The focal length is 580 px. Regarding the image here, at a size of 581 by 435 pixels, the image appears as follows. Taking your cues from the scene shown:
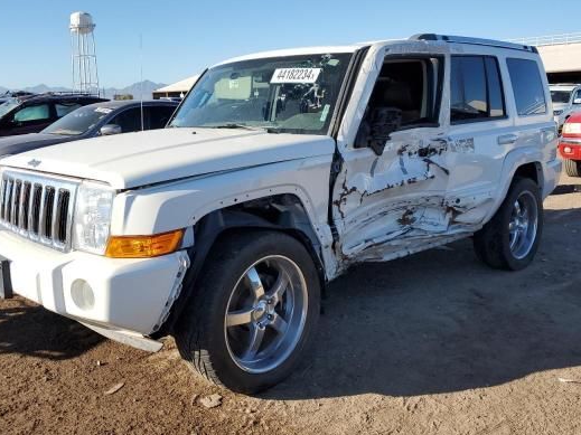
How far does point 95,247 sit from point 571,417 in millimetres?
2617

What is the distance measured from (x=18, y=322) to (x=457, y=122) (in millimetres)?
3689

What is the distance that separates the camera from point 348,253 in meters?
3.86

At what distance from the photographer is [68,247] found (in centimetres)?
300

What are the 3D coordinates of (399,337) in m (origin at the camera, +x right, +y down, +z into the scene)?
(0.75, 0.83, 4.07)

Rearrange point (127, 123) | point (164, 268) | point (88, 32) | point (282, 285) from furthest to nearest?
point (88, 32), point (127, 123), point (282, 285), point (164, 268)

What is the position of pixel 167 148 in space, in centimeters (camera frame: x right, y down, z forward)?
(-73, -41, 342)

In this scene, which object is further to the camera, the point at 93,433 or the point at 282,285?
the point at 282,285

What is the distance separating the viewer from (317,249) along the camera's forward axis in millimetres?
3589

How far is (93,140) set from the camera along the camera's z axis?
403 cm

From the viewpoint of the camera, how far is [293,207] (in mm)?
3495

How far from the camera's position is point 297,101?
4031mm

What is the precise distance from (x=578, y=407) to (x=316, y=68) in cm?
265

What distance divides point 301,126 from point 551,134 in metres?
3.29

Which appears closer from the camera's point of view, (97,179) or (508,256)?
(97,179)

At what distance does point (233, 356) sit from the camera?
3166 mm

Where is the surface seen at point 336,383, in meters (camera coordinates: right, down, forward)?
(0.27, 0.97, 3.43)

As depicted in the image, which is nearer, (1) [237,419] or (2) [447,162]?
(1) [237,419]

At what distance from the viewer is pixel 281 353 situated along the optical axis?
3443mm

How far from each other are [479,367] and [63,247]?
8.40 feet

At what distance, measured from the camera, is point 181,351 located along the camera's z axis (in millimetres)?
3079

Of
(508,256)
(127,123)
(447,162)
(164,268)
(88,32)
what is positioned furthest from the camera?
(88,32)

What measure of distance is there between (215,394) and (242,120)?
1951mm
